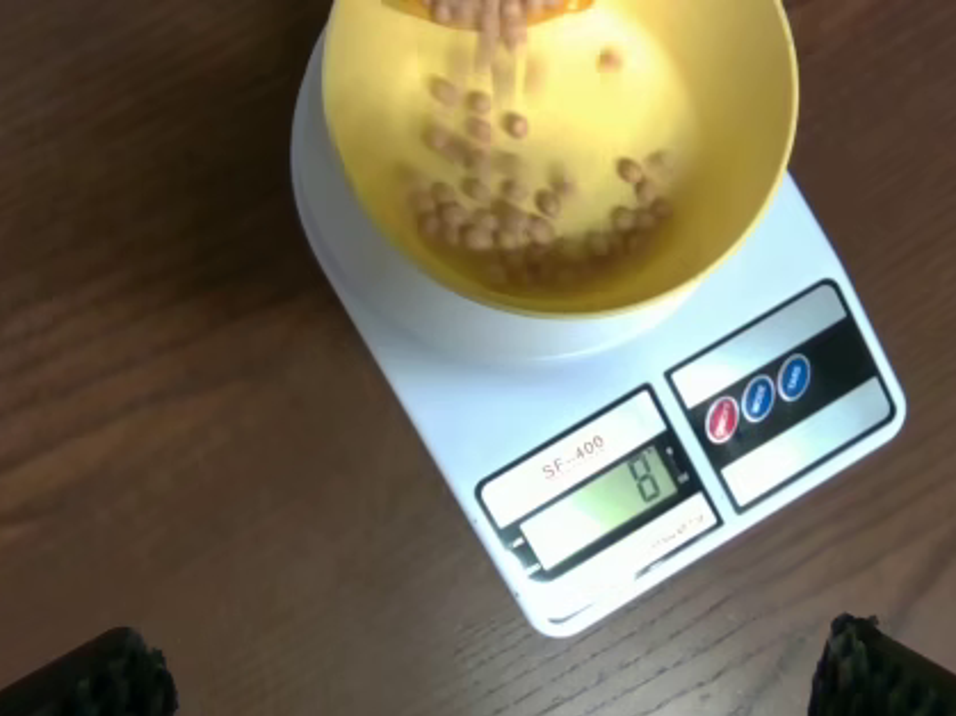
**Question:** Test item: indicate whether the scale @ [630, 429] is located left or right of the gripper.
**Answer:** right

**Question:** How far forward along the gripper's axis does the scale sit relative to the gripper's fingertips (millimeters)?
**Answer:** 147

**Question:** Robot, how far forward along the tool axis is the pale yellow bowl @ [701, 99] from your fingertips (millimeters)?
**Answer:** 160

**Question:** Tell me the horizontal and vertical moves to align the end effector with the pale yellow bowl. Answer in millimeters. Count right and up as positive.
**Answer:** (59, 60)

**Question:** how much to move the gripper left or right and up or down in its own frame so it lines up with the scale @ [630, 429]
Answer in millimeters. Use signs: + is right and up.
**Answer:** (44, -40)

